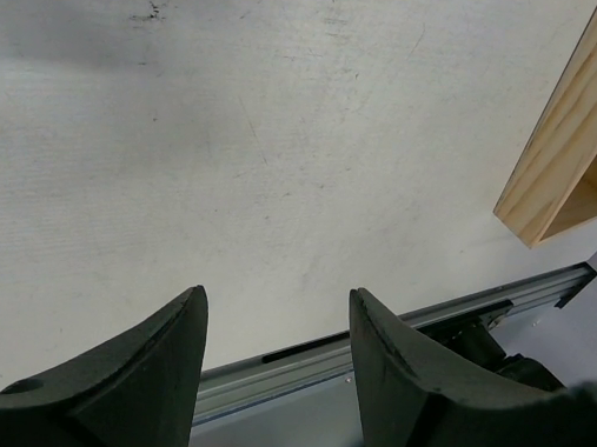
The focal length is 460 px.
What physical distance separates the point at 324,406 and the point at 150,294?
40.2cm

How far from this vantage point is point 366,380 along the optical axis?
11.1 centimetres

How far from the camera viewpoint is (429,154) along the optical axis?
1.068ft

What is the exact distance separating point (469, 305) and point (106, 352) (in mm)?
570

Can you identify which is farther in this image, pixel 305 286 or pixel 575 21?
pixel 305 286

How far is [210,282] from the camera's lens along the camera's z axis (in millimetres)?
308

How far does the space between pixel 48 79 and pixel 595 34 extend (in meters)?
0.32

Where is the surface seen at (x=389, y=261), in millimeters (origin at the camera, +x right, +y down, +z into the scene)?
(80, 34, 409)

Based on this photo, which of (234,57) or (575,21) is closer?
(234,57)

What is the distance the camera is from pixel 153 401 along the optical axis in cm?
9.0

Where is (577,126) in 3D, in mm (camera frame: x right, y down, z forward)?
(200, -70, 334)

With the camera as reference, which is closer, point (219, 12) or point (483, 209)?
point (219, 12)

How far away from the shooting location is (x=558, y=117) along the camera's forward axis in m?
0.34

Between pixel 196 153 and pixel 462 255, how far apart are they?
33.5 centimetres

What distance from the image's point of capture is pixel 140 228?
248 millimetres

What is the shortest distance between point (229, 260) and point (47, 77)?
0.16m

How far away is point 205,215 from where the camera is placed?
26.4 cm

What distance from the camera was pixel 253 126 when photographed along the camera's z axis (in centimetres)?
23.6

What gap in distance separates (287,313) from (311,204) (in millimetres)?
125

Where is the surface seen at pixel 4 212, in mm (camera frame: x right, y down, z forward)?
(-131, -5, 203)

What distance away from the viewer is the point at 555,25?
0.29 metres

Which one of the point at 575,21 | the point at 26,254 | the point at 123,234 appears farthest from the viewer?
the point at 575,21

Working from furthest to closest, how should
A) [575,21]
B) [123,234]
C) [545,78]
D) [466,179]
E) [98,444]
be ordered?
[466,179]
[545,78]
[575,21]
[123,234]
[98,444]
